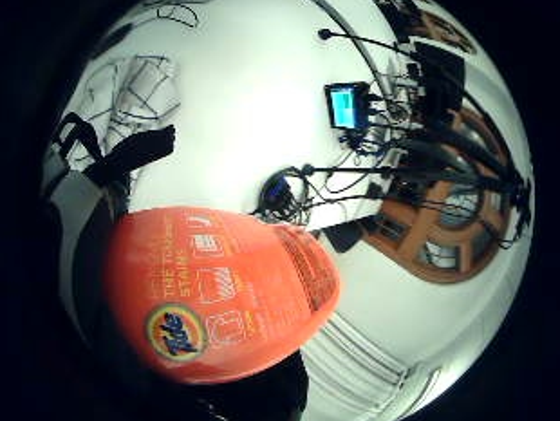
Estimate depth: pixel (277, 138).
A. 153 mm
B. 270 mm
B.
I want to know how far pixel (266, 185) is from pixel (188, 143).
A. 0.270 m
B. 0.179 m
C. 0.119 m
B.
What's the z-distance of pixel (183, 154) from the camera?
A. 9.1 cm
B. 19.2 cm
B.
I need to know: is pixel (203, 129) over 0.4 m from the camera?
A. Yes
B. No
B.
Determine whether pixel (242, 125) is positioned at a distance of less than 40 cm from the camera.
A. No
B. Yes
B.
